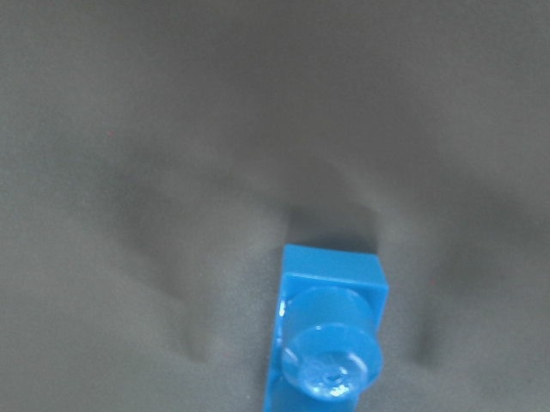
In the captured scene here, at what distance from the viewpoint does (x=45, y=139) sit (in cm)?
11.8

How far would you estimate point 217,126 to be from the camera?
0.375 feet

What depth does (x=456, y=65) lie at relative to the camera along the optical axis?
0.106m

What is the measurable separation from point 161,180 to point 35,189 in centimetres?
4.0

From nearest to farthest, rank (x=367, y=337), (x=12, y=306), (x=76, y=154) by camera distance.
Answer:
(x=367, y=337)
(x=76, y=154)
(x=12, y=306)

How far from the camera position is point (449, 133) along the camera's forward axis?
0.369ft

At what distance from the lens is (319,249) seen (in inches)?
4.89

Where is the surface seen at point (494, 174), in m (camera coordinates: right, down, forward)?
(0.064, -0.010, 0.116)

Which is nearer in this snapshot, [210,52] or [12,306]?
[210,52]

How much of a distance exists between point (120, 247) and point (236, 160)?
4.9 cm

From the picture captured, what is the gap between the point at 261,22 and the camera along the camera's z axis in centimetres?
10.4

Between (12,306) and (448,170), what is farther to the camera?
(12,306)

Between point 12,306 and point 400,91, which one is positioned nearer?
point 400,91

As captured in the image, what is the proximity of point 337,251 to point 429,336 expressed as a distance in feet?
0.160

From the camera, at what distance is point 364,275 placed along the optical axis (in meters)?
0.113

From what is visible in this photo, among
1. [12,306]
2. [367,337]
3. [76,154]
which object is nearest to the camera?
[367,337]

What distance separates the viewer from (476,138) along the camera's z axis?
11.3 centimetres

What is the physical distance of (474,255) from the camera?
127mm

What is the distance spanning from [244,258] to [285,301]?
0.024m

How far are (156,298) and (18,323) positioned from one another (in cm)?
5.4

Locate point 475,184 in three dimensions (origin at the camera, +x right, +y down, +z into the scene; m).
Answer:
(0.059, -0.007, 0.118)

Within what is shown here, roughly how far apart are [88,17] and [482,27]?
0.335 feet

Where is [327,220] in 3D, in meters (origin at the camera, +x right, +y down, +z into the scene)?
(0.016, 0.004, 0.124)
